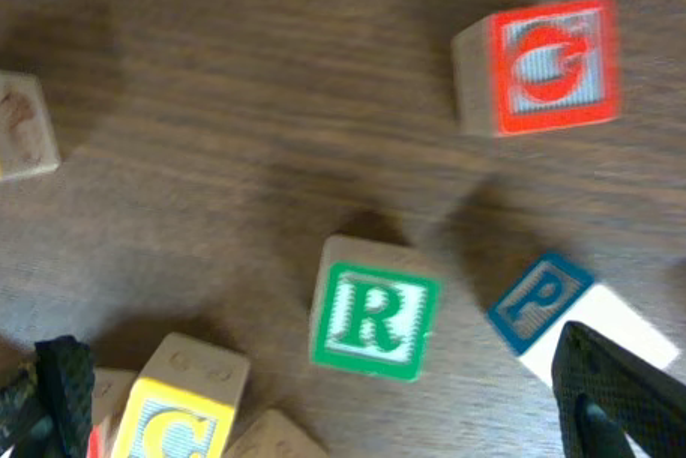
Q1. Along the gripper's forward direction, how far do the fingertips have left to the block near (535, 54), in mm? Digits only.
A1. 50

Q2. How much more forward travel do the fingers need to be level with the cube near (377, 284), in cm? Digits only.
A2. 3.5

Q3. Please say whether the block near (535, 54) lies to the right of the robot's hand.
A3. yes

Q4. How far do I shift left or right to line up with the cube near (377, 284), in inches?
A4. 0.8 to the right

